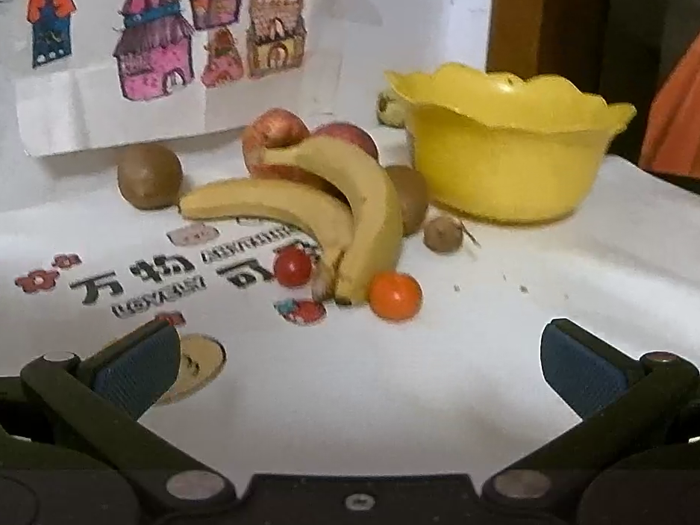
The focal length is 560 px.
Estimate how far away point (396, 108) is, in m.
0.699
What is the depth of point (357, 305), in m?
0.342
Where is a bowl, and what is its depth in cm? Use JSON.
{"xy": [507, 154], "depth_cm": 39.7}
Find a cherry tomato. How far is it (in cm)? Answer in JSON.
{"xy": [292, 267], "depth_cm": 35.2}
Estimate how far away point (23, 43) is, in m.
0.388
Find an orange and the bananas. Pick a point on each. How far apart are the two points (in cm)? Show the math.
Orange: at (395, 297), depth ≈ 32.3 cm
Bananas: at (310, 199), depth ≈ 42.0 cm
Difference in the image plane ≈ 8.1 cm
Depth difference = 42.0 - 32.3 = 9.7 cm
Total distance = sqrt(difference in the image plane^2 + depth difference^2) = sqrt(8.1^2 + 9.7^2) = 12.6 cm
